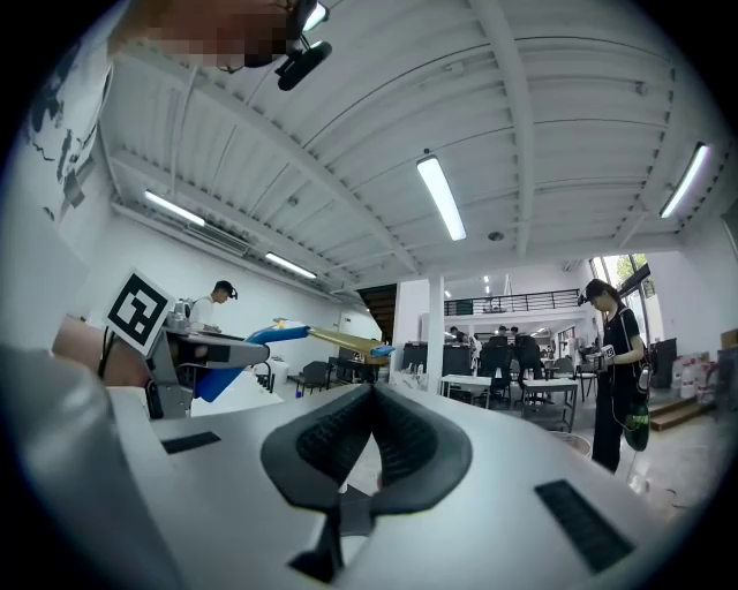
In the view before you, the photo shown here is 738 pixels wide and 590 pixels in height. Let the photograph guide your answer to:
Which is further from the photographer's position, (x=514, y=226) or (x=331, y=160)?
(x=514, y=226)

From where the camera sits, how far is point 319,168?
1710mm

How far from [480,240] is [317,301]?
5.150 metres

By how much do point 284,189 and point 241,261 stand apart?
8.719 feet

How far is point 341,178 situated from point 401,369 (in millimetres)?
3763

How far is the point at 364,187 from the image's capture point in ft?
6.665

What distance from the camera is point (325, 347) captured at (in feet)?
19.717

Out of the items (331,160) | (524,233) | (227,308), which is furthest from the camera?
(227,308)

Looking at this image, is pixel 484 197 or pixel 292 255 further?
pixel 292 255

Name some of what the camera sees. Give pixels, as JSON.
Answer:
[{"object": "railed mezzanine", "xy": [514, 301]}]

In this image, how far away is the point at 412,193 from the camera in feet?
6.631

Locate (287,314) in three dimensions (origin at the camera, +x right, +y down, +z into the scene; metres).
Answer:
(-2.623, 0.551, 5.080)

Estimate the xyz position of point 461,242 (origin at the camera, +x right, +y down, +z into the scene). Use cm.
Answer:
(158.4, -95.4, 282.6)

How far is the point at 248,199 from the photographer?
2254 millimetres

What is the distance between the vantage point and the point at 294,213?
2599 mm

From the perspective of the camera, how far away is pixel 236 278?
400.5 centimetres

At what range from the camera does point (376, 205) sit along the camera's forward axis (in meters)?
2.329

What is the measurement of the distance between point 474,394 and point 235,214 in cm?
528.8
